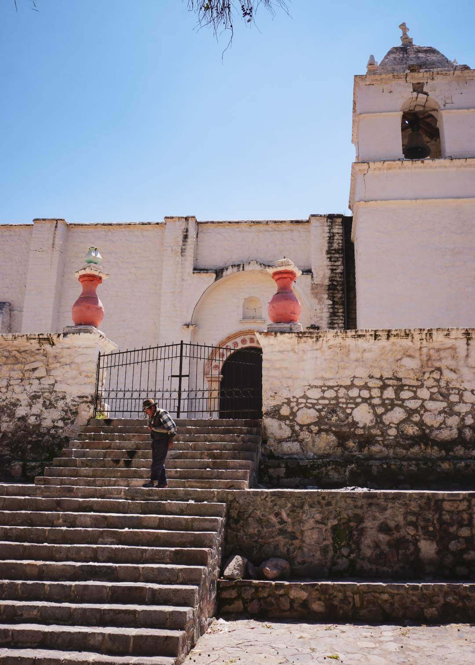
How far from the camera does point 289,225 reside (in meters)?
14.0

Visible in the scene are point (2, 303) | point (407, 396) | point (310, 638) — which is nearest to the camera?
point (310, 638)

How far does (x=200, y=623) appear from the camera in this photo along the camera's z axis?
14.5ft

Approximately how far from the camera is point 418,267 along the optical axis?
11805mm

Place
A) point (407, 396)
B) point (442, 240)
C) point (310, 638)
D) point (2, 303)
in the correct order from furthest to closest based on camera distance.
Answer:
point (2, 303) → point (442, 240) → point (407, 396) → point (310, 638)

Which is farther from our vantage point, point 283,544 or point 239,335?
point 239,335

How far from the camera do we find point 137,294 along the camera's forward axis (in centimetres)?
1410

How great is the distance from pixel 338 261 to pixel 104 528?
9766 millimetres

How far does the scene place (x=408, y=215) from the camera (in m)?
12.2

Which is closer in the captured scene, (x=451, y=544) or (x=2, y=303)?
(x=451, y=544)

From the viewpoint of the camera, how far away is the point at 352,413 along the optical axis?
696 centimetres

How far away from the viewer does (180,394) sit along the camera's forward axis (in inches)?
316

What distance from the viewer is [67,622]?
4.22 metres

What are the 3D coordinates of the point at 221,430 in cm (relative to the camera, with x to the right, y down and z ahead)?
(-21, 131, 720)

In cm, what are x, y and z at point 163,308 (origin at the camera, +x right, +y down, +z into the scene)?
(-186, -59, 1366)

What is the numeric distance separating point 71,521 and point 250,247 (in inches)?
384

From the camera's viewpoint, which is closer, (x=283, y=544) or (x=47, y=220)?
(x=283, y=544)

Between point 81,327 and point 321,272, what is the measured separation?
7226 mm

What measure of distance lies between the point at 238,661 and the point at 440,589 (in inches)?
80.9

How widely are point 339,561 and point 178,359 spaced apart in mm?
8268

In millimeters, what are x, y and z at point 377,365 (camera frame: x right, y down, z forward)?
(1831, 428, 7070)

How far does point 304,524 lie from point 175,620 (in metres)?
1.87

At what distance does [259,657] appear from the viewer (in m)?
3.96
